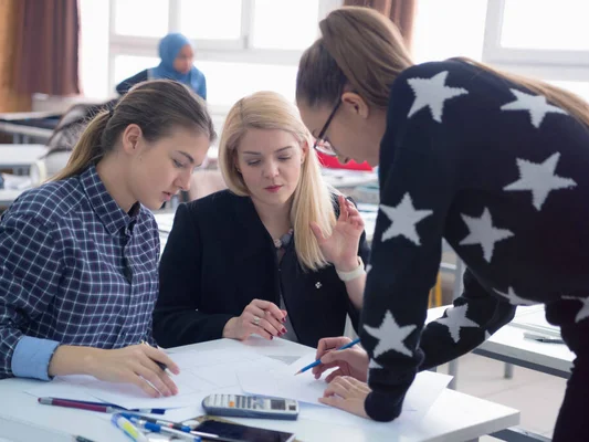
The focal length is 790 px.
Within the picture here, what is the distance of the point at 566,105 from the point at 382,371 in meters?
0.42

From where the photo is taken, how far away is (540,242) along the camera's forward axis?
0.97m

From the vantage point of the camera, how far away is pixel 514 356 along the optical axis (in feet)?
5.39

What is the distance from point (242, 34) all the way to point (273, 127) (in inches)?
180

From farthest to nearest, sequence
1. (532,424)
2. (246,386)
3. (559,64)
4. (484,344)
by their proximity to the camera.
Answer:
(559,64) > (532,424) > (484,344) > (246,386)

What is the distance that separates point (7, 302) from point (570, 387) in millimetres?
885

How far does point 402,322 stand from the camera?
0.98 metres

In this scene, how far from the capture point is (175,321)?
180cm

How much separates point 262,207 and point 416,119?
3.28ft

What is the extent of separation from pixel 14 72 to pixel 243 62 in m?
2.70

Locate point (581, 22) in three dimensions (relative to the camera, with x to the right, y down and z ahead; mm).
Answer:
(1624, -1121, 4462)

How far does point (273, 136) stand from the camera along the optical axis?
181 centimetres

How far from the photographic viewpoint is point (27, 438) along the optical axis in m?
1.08

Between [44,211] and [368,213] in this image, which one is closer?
[44,211]

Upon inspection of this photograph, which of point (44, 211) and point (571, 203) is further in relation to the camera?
point (44, 211)

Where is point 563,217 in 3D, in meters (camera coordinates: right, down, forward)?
(0.33, 0.00, 0.96)

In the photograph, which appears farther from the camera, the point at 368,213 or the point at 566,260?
the point at 368,213

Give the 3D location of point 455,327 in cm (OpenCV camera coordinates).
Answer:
(26, 17, 126)

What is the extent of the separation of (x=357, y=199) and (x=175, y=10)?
3.40m

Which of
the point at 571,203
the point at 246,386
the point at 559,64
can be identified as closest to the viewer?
the point at 571,203

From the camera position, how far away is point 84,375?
4.12 ft

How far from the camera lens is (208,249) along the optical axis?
1.88 metres

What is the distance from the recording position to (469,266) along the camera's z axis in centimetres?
106
